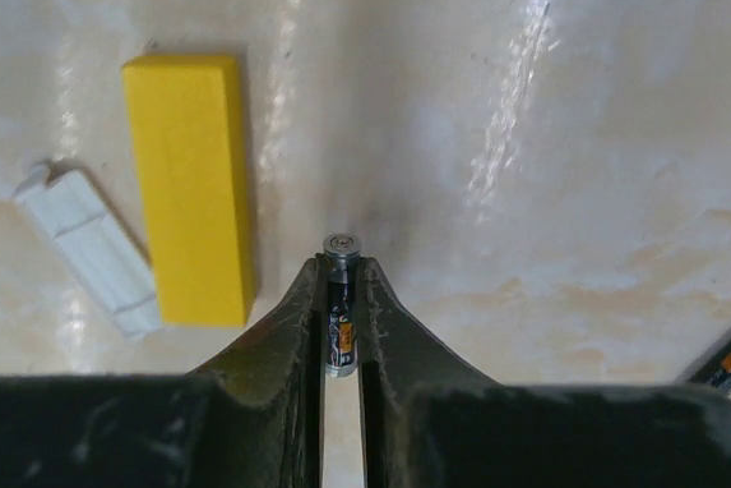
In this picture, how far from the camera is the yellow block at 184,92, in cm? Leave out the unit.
13.0
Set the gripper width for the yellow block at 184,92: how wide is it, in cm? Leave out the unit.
2.7
